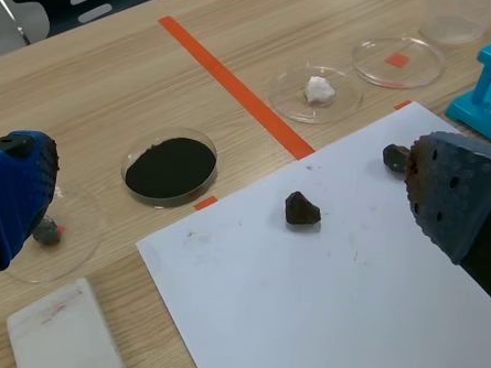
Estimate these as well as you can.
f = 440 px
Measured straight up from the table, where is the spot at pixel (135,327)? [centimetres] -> Its height is 0.0 cm.
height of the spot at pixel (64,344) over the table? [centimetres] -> It's 1.5 cm up.
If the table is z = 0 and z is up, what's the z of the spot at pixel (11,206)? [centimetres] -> Its height is 21.5 cm.
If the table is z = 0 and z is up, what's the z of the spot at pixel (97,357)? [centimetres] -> Its height is 1.6 cm.
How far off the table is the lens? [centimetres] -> The camera is at 28.7 cm.
